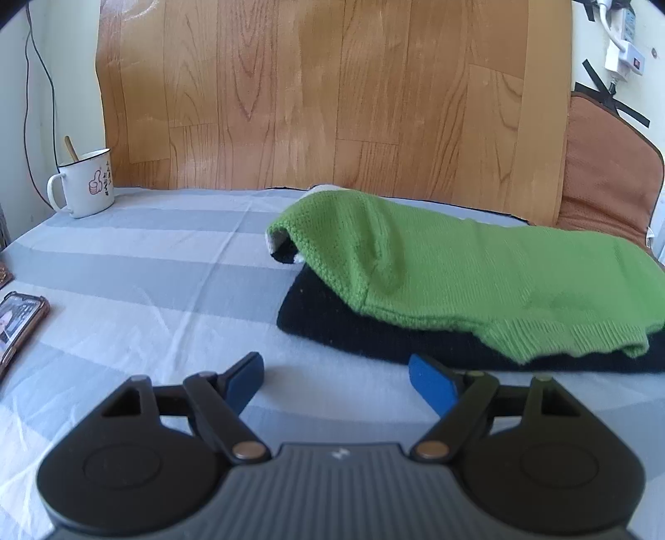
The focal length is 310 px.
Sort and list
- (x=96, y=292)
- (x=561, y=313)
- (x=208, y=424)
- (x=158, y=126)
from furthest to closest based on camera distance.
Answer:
(x=158, y=126) > (x=96, y=292) > (x=561, y=313) > (x=208, y=424)

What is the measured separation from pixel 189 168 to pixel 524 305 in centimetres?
46.5

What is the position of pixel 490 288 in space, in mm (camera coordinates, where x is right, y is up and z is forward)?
(94, -2, 175)

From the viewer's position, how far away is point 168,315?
17.8 centimetres

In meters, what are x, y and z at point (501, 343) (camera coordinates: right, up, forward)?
(0.085, -0.030, 0.143)

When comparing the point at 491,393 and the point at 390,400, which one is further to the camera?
the point at 390,400

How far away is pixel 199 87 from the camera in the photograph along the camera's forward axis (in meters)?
0.337

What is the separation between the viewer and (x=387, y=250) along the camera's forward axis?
0.200 metres

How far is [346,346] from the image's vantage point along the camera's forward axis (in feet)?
0.515

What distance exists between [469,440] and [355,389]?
0.290 ft

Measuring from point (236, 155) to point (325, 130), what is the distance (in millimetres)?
135

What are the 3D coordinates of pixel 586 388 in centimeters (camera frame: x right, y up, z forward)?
(15.9, -6.6, 14.2)

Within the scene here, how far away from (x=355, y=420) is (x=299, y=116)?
0.378m

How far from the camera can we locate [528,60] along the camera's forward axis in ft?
0.925

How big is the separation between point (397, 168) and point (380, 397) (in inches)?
13.38

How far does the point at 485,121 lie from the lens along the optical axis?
1.140 feet

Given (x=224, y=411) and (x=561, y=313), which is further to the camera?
(x=561, y=313)

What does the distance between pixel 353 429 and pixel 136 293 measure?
18.1 centimetres

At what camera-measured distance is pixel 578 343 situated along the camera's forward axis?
145 mm

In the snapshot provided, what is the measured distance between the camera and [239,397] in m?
0.103

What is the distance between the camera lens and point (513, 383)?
0.150 meters

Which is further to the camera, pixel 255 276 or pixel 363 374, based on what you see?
pixel 255 276

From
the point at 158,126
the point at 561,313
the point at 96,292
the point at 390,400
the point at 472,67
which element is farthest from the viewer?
the point at 158,126
